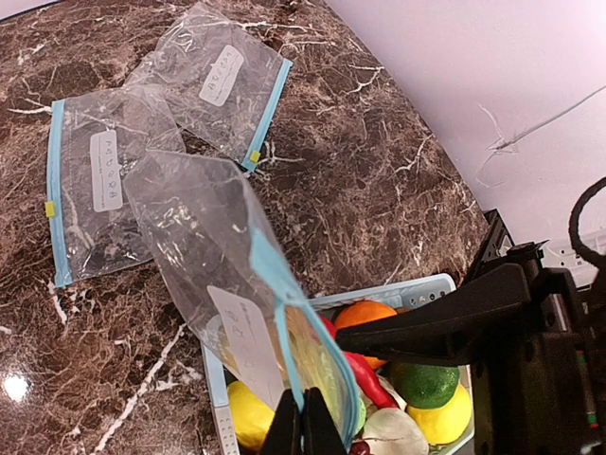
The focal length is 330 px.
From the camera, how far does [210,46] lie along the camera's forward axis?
377 mm

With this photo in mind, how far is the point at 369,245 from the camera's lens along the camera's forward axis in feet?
1.38

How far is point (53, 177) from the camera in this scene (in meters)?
0.25

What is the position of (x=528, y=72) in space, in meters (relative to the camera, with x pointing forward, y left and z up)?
(0.471, -0.459, 0.306)

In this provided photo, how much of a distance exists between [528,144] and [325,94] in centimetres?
44.9

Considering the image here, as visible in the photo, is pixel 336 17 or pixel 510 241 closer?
pixel 336 17

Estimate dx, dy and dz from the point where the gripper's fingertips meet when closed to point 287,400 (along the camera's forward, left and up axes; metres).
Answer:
(-0.011, 0.005, 0.007)

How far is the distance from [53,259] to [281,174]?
26.8 cm

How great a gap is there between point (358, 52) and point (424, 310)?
0.61 metres

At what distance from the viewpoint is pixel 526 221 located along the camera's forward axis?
623 millimetres

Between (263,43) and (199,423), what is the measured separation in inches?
20.19

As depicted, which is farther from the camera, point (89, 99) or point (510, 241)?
point (510, 241)

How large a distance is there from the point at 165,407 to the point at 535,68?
77.7 cm

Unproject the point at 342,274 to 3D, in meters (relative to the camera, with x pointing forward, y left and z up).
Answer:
(0.383, -0.056, -0.054)

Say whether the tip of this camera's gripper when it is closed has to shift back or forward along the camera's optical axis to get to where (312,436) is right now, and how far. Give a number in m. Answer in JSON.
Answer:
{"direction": "back", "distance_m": 0.028}

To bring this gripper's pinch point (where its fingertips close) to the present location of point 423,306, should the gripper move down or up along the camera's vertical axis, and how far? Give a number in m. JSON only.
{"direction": "up", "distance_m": 0.024}

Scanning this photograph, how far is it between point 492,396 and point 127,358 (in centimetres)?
27.0

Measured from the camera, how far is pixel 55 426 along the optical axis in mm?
188

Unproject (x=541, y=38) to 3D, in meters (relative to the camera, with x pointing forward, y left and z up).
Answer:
(0.416, -0.466, 0.360)

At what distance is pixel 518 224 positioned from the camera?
2.106 ft

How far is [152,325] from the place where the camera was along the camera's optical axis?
26.3 centimetres

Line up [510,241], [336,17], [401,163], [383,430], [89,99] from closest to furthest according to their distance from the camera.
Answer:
[383,430] → [89,99] → [401,163] → [336,17] → [510,241]

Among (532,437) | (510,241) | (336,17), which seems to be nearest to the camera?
(532,437)

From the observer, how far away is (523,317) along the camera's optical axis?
0.11 metres

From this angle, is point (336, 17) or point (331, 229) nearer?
point (331, 229)

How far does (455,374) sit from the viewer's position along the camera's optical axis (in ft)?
0.83

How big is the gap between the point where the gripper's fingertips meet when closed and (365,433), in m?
0.22
